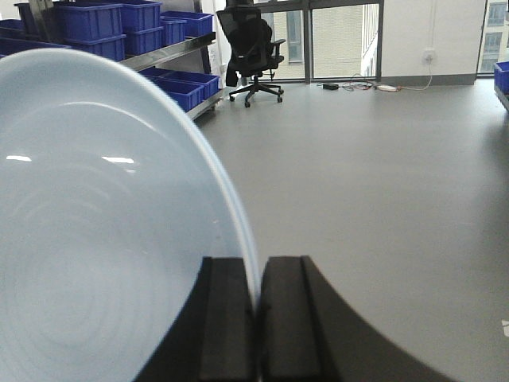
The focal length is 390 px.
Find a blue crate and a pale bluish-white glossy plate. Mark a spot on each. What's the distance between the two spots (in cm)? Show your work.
Blue crate: pixel (85, 21), depth ~ 208.5 cm
Pale bluish-white glossy plate: pixel (117, 194), depth ~ 16.1 cm
Gap across the image ~ 117.8 cm
Depth gap = 208.5 - 16.1 = 192.4 cm
Straight-line distance = sqrt(gap across the image**2 + depth gap**2) = sqrt(117.8**2 + 192.4**2) = 225.6 cm
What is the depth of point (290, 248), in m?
1.773
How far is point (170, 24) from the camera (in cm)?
290.9
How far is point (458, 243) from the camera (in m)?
1.691
